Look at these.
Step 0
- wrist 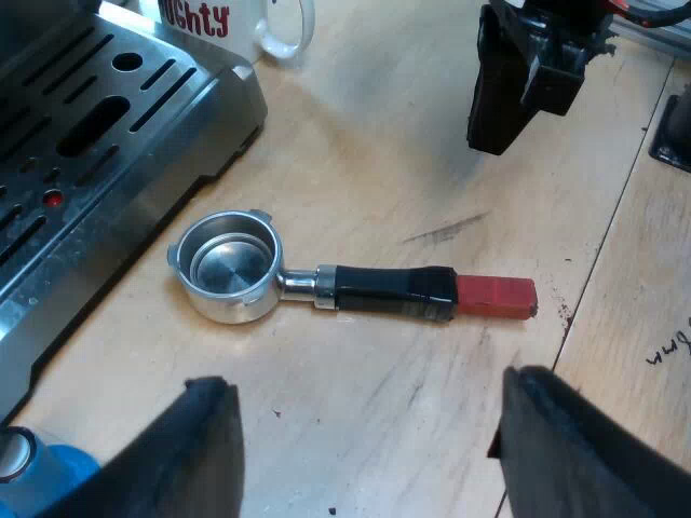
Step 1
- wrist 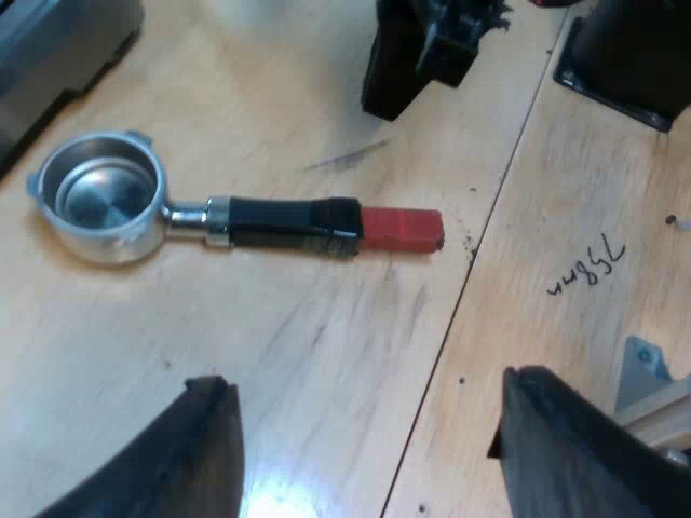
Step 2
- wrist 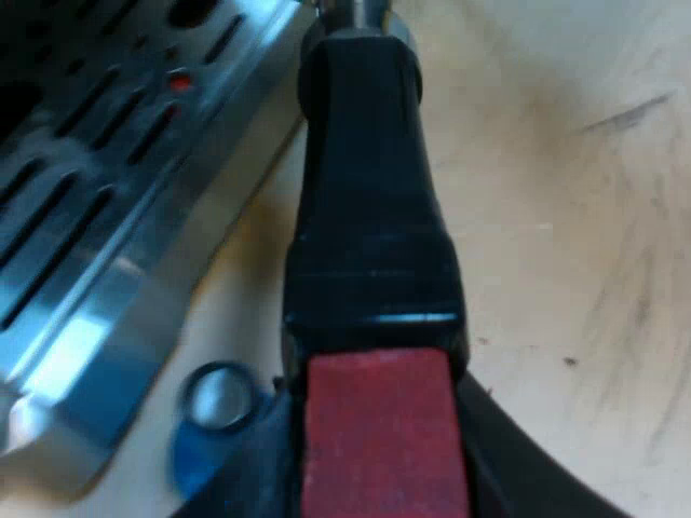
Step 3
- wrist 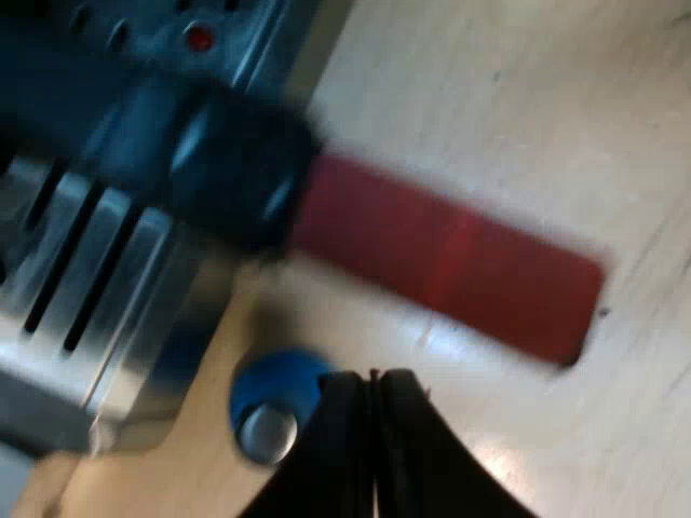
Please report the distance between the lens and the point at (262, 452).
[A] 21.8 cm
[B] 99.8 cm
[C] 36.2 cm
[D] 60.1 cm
A
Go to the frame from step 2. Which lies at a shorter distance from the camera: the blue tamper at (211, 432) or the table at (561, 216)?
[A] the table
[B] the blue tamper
B
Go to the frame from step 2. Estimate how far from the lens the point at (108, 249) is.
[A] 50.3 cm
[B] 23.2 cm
B
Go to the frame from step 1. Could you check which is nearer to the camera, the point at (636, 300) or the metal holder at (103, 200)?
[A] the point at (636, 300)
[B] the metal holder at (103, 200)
B
